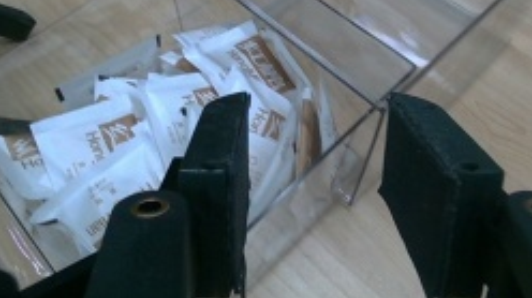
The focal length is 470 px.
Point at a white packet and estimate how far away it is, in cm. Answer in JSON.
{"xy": [78, 136], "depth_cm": 23.2}
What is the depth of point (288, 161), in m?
0.22
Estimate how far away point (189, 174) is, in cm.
7.3
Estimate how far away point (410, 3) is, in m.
0.37
